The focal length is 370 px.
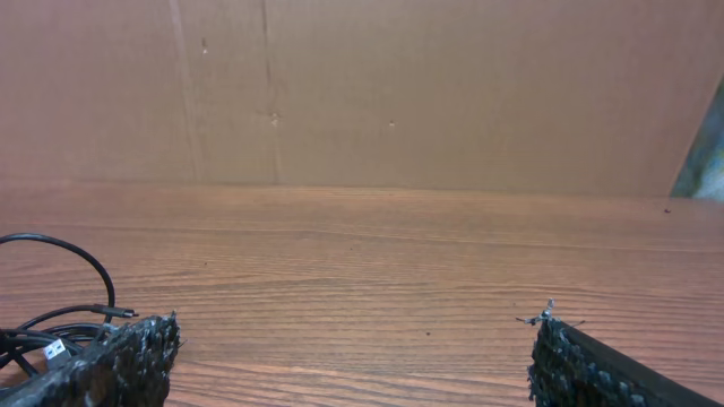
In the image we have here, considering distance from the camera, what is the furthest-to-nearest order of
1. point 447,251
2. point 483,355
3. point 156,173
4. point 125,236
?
point 156,173 > point 125,236 > point 447,251 > point 483,355

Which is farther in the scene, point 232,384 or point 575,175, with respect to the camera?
point 575,175

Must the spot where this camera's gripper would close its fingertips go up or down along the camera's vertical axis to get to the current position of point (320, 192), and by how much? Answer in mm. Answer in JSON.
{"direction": "up", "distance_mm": 50}

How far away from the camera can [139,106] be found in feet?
1.981

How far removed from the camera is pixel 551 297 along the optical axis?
0.378 m

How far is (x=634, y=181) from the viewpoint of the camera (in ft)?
1.945

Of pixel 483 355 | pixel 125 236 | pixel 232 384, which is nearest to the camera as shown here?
pixel 232 384

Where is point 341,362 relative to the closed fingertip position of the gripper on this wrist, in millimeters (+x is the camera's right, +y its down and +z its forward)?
(-15, 99, 211)

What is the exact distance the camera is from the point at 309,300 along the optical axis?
1.233 ft

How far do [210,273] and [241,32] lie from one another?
357 millimetres

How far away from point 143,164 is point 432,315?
1.874 feet

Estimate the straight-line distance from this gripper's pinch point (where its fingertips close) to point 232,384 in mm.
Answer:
241

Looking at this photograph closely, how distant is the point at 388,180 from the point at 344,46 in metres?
0.223

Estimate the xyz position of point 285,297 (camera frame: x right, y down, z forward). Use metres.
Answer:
(-0.075, 0.099, 0.378)

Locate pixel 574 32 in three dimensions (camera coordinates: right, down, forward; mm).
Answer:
(300, -236, 506)

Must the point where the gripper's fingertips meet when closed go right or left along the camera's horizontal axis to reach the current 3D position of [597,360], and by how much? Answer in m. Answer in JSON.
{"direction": "right", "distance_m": 0.048}

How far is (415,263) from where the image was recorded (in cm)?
43.1

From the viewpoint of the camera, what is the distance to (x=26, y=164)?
2.192ft

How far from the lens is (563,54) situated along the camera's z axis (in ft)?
1.703

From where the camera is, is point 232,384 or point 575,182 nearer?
point 232,384

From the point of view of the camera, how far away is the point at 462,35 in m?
0.521

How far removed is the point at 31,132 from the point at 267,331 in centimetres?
62.7

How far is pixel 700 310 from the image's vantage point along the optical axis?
0.361 metres

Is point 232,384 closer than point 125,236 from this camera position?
Yes

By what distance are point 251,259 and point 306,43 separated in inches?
12.79

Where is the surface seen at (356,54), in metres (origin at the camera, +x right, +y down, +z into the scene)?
(-0.003, -0.219, 0.544)

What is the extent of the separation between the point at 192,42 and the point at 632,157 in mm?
708
